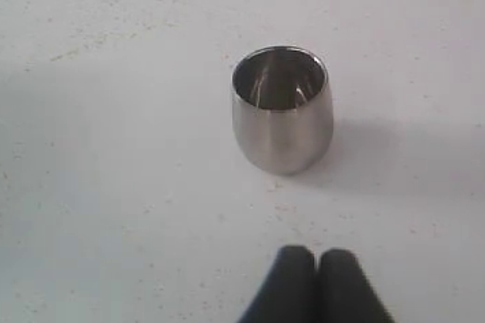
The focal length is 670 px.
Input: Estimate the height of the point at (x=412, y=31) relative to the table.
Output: around 0.0 cm
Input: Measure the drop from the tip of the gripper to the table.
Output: around 28.1 cm
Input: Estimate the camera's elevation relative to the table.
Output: around 39.0 cm
